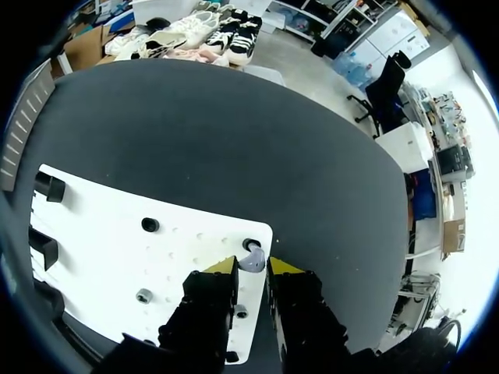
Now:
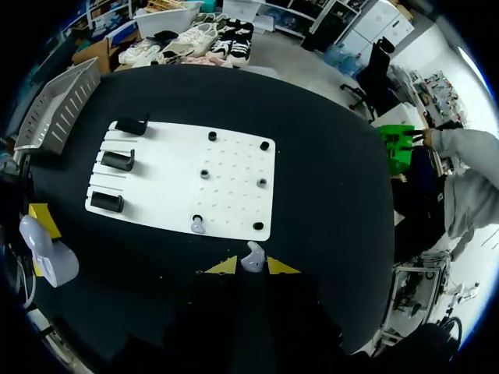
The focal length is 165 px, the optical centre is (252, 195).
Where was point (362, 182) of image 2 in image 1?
[382, 255]
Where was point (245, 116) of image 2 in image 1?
[221, 165]
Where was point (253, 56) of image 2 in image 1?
[257, 55]
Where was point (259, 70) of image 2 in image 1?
[260, 72]
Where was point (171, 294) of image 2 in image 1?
out of view
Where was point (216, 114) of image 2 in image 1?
[165, 162]
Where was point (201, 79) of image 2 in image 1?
[158, 84]
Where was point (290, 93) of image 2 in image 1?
[307, 116]
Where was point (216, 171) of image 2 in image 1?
[162, 289]
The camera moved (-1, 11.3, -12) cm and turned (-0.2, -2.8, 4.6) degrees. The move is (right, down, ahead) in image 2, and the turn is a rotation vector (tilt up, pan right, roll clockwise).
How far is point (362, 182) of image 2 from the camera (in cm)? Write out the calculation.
Match in image 1: (382, 255)
Lens distortion: too large to triangulate
Estimated depth ≈ 31.2 cm
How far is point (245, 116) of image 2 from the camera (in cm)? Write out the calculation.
Match in image 1: (221, 165)
Lens distortion: too large to triangulate
Estimated depth ≈ 26.4 cm
